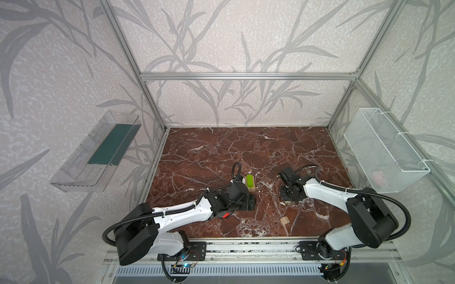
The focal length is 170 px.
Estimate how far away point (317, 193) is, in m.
0.593
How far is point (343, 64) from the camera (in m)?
0.945
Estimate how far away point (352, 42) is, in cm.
85.9
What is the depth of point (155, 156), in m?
1.135
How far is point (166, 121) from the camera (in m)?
1.243
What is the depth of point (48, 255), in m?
0.526
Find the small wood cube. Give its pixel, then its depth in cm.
(284, 220), 82.9 cm
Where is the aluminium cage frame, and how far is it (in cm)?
(448, 190), 54.4 cm
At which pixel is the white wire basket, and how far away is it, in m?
(395, 169), 0.613 m
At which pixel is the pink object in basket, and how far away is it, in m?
(376, 176), 0.764 m
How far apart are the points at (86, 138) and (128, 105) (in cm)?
31.6
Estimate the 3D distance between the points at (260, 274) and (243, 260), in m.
0.084
